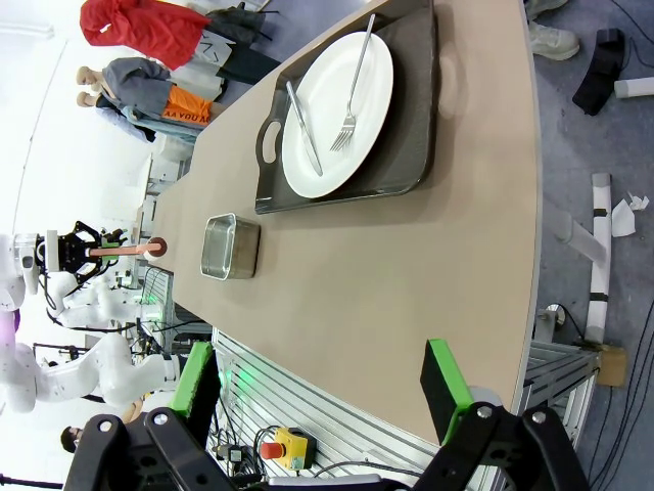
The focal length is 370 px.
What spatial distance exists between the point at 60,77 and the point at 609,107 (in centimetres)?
521.1

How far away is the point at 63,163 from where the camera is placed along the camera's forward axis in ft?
12.146

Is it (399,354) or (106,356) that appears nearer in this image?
(399,354)

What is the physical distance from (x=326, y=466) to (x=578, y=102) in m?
1.250

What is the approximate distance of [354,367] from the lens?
17.02 inches

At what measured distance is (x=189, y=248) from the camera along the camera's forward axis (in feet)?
3.600

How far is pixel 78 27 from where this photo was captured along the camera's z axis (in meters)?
3.079

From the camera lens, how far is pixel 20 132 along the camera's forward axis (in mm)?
3212

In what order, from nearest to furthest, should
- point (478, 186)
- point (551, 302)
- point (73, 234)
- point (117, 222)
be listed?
point (478, 186) → point (73, 234) → point (551, 302) → point (117, 222)

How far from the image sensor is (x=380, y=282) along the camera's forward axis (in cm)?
42.0

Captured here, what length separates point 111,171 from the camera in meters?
4.155

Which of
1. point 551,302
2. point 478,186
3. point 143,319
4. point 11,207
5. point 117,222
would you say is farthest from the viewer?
point 117,222

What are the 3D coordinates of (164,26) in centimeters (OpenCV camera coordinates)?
(-96.0, -132.5, 173.2)

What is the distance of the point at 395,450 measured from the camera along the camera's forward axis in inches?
21.04

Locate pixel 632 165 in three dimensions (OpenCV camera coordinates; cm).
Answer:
(91.4, -26.3, 82.1)

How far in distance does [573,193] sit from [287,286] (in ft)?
3.161

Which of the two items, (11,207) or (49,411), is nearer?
(49,411)

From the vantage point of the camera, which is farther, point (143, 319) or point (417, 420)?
point (143, 319)

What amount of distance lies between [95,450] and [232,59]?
2.442m

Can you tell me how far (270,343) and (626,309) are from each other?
3.225ft

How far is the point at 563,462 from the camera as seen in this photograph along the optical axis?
70 millimetres

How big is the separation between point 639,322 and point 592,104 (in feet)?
2.226

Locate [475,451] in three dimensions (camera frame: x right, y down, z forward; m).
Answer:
(0.037, 0.050, 0.079)
